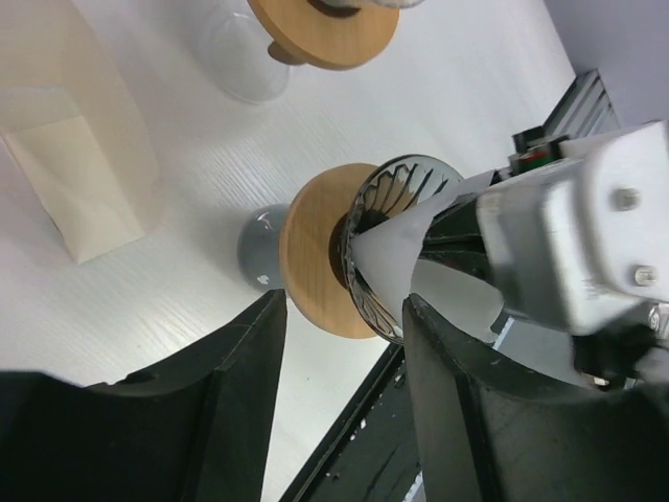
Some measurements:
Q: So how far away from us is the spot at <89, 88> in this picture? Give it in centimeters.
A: It's 31.0 centimeters away.
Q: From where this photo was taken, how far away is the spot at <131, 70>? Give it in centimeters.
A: The spot at <131, 70> sits about 32.6 centimeters away.
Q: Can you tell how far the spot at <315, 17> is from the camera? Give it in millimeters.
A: I'd say 254 millimeters.
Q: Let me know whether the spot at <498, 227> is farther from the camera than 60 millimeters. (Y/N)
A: Y.
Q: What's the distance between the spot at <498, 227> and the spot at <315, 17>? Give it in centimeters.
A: approx 20.9 centimeters
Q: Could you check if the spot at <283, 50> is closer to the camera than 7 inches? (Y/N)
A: N.
